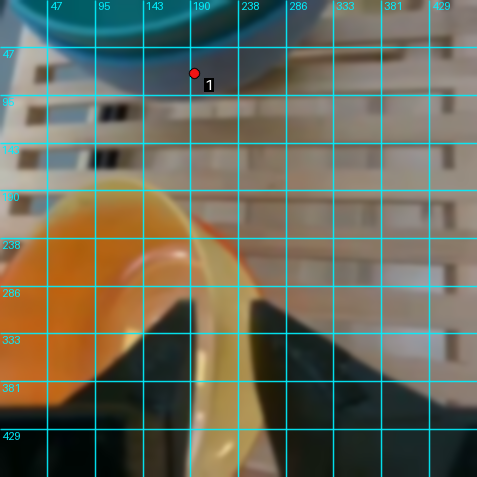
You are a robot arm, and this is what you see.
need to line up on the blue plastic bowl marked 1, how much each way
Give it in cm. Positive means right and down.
-0.7, -6.0
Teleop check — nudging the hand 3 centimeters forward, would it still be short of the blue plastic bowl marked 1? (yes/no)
Yes
